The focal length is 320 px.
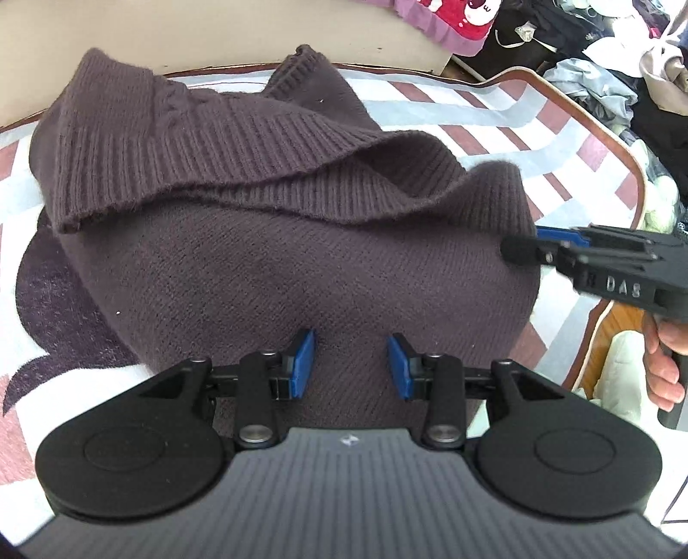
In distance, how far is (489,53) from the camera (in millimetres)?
616

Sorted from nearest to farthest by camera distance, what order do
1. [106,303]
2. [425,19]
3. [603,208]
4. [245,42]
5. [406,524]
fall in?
[406,524] < [106,303] < [245,42] < [425,19] < [603,208]

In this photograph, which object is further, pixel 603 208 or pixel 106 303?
pixel 603 208

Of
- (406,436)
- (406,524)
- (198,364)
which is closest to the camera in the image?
(406,524)

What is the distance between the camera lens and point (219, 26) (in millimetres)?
265

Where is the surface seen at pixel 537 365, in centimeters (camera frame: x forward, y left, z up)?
(27.8, -19.5, -9.3)

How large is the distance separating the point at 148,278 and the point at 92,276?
0.049m

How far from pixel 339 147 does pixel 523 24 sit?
0.738 metres

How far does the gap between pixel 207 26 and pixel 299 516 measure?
40.8cm

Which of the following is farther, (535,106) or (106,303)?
(535,106)

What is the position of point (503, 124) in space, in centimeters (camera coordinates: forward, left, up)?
(62.0, -36.1, 34.5)

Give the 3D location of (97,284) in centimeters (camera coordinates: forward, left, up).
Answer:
(14.3, 14.2, -0.6)

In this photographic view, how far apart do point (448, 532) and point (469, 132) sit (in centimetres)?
59.0

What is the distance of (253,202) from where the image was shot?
0.528 ft

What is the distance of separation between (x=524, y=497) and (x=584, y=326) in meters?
0.414

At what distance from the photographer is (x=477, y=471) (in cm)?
5.0

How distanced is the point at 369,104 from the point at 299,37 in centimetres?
14.6

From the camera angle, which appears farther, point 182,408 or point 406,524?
point 182,408

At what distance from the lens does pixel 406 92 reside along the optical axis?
1.664ft

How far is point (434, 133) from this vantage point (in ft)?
1.470

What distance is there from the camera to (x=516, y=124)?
64.7cm

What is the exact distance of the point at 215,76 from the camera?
32.4 cm

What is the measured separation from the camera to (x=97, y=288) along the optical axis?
0.471 ft
